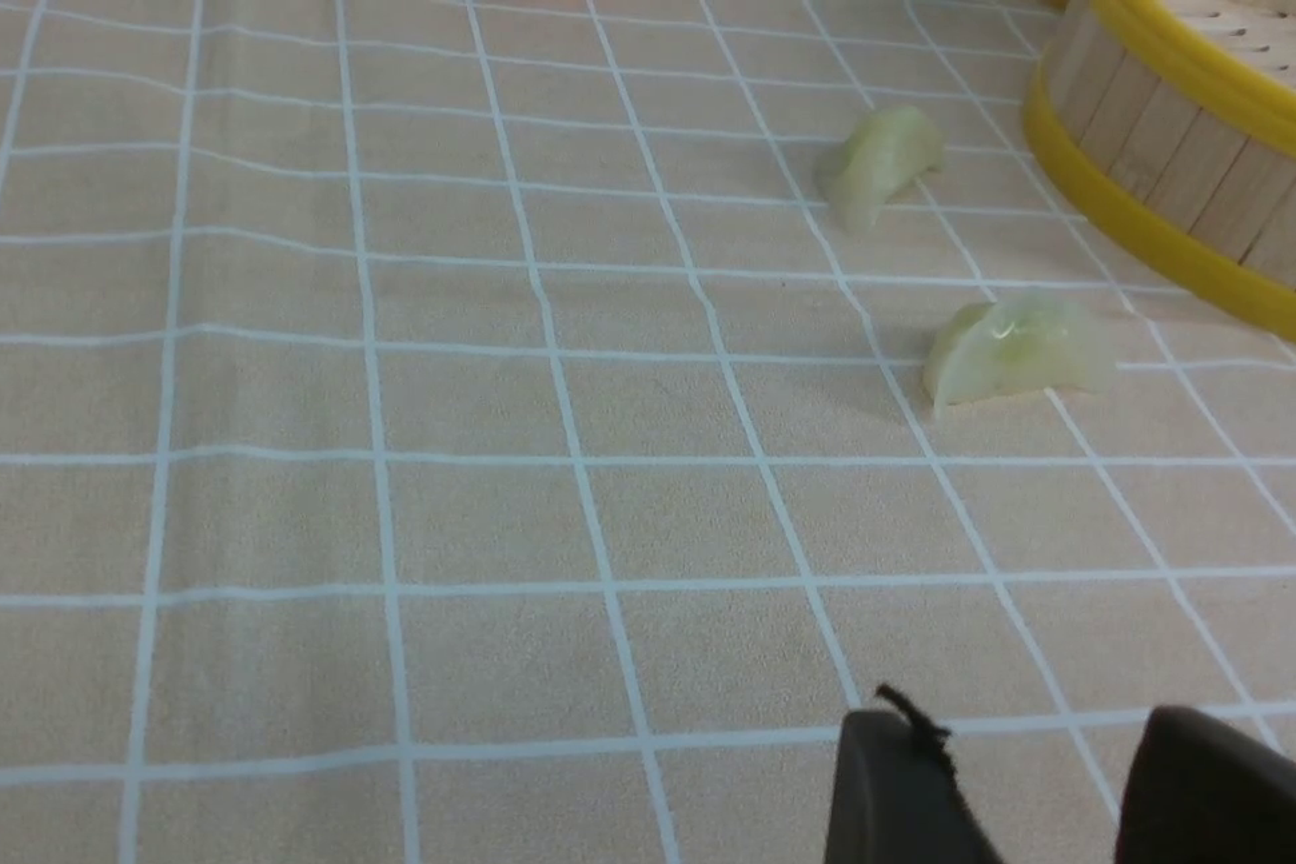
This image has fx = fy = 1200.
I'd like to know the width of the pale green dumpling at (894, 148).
about 2.7 centimetres
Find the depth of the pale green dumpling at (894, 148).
about 42.8 centimetres
